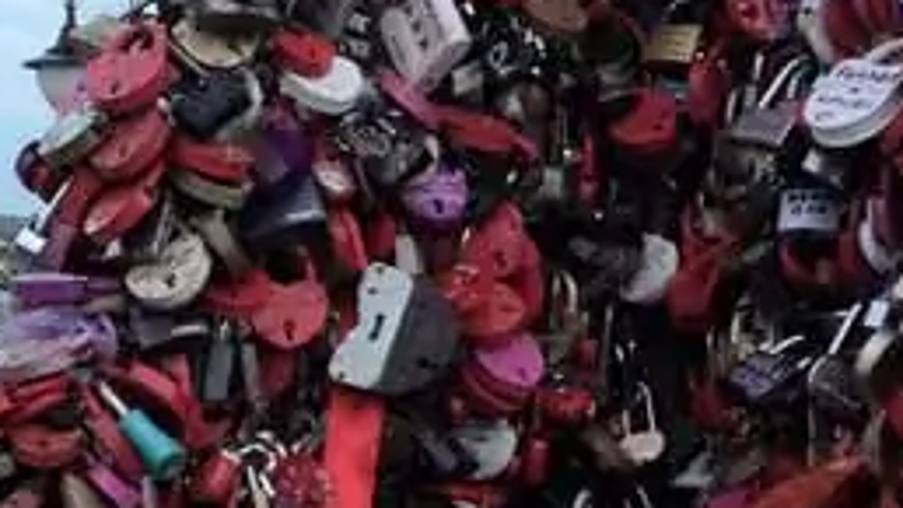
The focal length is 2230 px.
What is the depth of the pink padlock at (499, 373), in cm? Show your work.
Edge pixels: (462, 373), (546, 373)
Physical span ≈ 9.6 cm
Apparent span = 546 - 462 = 84 px
Depth = focal length * physical span / apparent span = 2230 * 9.6 / 84 = 254.9 cm
